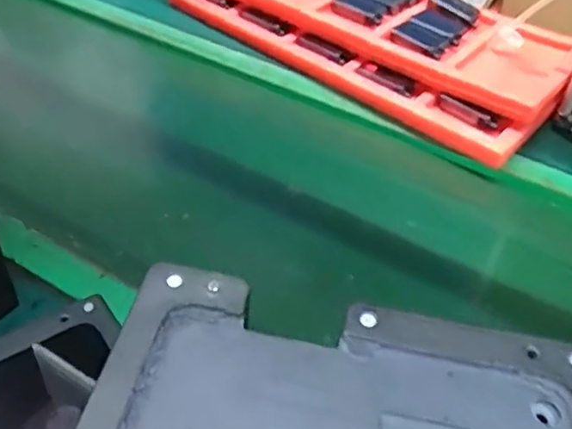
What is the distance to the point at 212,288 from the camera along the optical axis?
257 mm

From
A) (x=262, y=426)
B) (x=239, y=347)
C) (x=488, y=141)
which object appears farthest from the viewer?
(x=488, y=141)

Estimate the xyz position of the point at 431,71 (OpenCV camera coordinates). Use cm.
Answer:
(18.0, -17.8, 76.6)

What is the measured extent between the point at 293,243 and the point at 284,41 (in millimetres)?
338

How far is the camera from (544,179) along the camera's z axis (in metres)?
0.718

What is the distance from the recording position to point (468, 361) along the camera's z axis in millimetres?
249

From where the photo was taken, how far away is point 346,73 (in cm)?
82.0

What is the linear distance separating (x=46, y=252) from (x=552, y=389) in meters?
0.451

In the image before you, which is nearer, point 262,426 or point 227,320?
point 262,426

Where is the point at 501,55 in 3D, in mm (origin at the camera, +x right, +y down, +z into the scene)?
(291, -214, 834)

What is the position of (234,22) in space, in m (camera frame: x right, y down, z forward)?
(-0.076, -0.284, 0.906)

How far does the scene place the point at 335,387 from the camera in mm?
239

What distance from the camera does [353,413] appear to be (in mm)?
231

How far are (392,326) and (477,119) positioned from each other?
546 mm

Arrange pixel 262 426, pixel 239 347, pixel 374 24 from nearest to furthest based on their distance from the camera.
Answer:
pixel 262 426 → pixel 239 347 → pixel 374 24

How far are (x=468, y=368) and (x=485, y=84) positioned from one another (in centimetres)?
57.6

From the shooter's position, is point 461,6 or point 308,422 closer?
point 308,422

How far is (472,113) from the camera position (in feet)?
2.450

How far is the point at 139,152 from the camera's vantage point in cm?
71.2

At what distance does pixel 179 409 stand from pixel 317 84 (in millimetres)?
641

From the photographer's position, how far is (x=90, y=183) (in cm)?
69.9

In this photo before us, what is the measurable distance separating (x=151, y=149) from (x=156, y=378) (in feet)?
1.667

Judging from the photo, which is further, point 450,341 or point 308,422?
point 450,341
